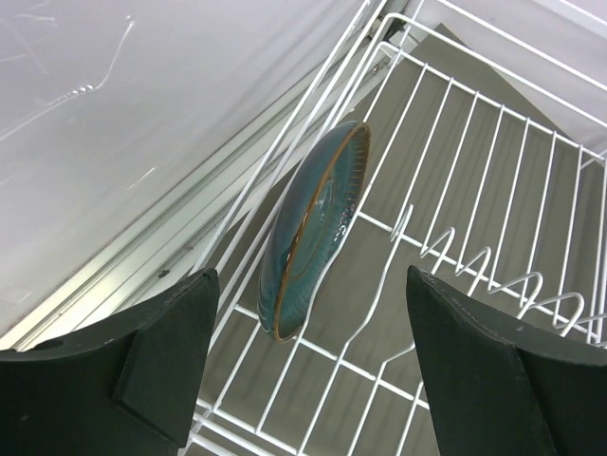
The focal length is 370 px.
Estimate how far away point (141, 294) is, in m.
0.275
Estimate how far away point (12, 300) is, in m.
0.246
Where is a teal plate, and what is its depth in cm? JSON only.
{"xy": [308, 251], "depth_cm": 24.5}
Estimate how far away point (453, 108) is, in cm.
37.0
